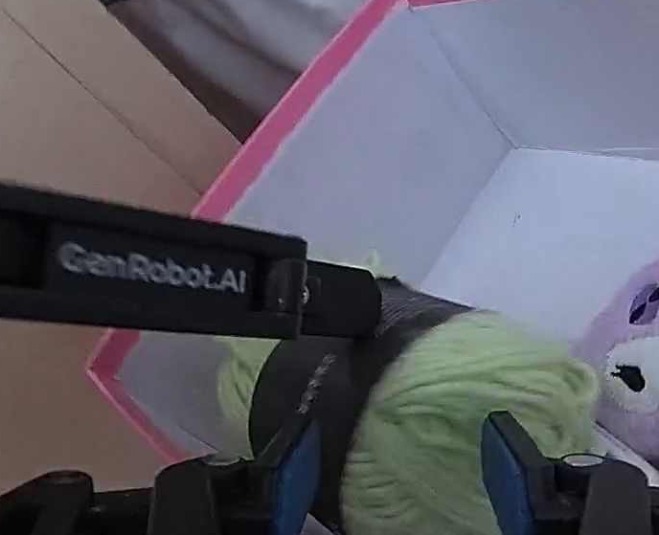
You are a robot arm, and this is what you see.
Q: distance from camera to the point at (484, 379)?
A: approx. 13 cm
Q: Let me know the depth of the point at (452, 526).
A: approx. 14 cm
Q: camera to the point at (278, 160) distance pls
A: approx. 27 cm
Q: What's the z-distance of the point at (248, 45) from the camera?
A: approx. 37 cm
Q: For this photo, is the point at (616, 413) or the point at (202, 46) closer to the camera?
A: the point at (616, 413)
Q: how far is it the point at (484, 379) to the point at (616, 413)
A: approx. 9 cm
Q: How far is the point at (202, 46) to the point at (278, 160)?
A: approx. 15 cm
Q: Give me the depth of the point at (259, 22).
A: approx. 35 cm
